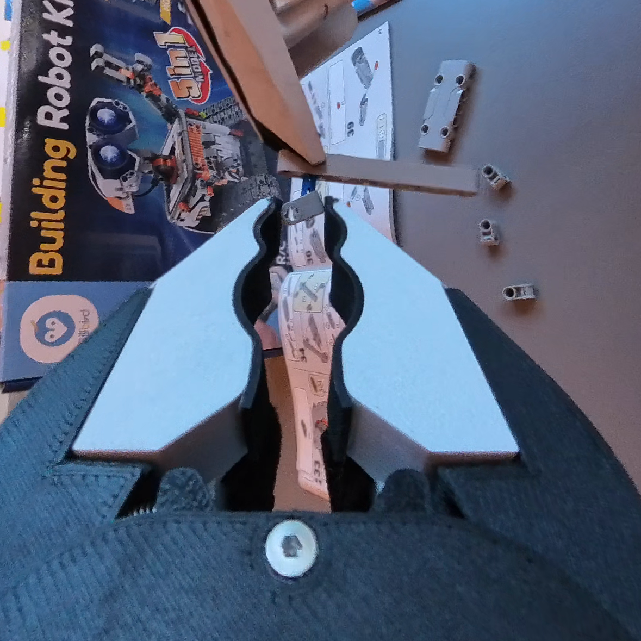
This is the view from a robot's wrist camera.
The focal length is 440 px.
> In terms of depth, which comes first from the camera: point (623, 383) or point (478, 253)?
Point (623, 383)
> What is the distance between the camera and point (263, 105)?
133 mm
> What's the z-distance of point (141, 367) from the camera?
79 mm
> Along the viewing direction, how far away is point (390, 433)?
71 mm
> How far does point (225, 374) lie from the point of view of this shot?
78 mm
